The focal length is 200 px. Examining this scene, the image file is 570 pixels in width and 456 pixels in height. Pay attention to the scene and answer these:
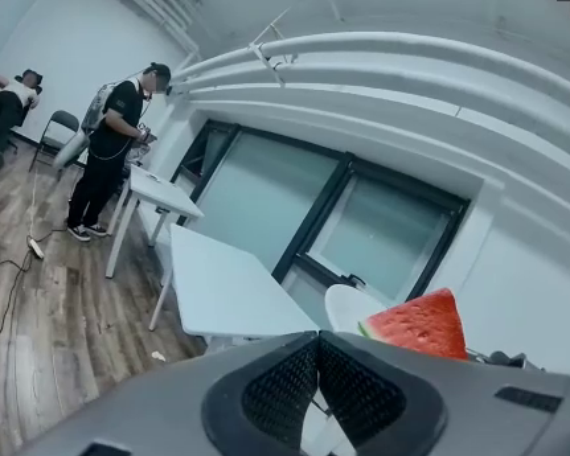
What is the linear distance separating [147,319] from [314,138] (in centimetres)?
186.4

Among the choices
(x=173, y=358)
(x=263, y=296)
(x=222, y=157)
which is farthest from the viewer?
(x=222, y=157)

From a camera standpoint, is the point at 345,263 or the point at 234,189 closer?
the point at 345,263

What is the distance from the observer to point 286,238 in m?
1.591

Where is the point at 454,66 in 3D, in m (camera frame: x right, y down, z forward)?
(1.183, -1.212, 0.902)

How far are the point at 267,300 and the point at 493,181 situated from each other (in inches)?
48.63

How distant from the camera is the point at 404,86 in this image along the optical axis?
775 millimetres

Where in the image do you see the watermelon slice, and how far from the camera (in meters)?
[419, 327], 0.118 meters

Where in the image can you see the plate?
(347, 303)

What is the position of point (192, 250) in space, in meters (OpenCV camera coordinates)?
(-0.439, 0.104, 0.918)

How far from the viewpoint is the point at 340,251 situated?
1344 millimetres

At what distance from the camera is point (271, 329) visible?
0.658m

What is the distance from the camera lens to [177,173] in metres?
2.975

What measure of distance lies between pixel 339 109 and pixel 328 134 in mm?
209

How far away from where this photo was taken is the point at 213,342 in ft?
1.803

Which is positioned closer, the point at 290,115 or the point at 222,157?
the point at 290,115

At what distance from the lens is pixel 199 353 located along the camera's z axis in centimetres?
122.9

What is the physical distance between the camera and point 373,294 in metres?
1.149

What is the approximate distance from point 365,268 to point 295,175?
994mm
